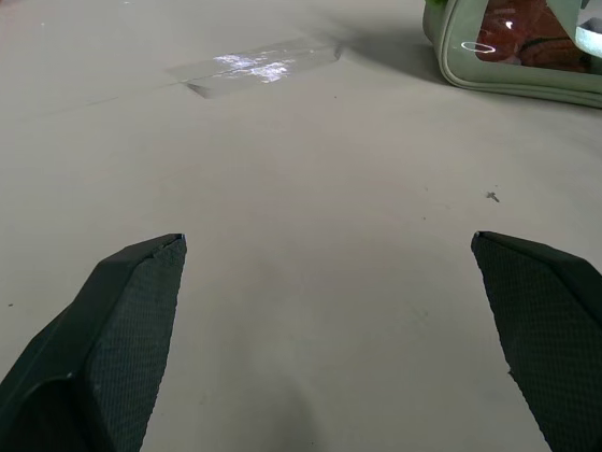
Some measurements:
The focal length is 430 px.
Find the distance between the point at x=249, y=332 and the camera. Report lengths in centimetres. 15.2
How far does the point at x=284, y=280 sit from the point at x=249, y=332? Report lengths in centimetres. 2.8
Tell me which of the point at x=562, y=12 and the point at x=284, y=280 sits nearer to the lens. point at x=284, y=280
